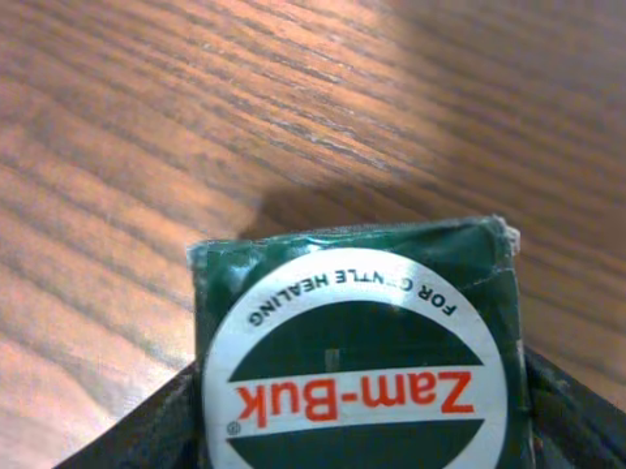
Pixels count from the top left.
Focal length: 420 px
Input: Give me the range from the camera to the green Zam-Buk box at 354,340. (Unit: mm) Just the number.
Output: 73
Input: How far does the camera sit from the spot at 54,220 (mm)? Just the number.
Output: 120
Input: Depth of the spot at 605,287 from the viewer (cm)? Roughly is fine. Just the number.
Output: 11
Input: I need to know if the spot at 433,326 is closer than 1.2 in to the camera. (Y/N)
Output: N
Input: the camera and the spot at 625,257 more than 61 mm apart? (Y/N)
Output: Y
